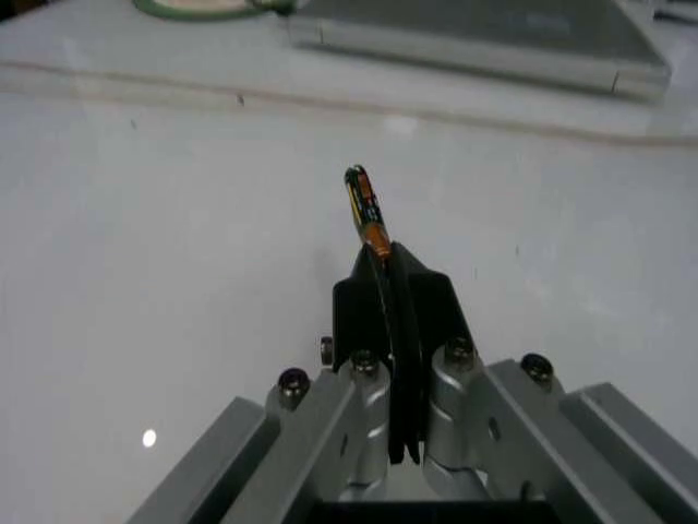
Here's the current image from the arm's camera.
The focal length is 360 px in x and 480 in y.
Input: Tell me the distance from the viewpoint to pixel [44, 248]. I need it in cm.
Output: Approximately 18.3 cm
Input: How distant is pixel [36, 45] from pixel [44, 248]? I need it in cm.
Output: Approximately 27.5 cm
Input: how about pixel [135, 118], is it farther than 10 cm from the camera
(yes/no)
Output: Yes
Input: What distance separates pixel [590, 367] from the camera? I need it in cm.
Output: Approximately 14.4 cm
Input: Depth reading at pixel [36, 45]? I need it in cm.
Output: Approximately 35.1 cm
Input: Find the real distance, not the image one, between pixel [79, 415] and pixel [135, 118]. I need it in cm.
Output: Approximately 19.2 cm
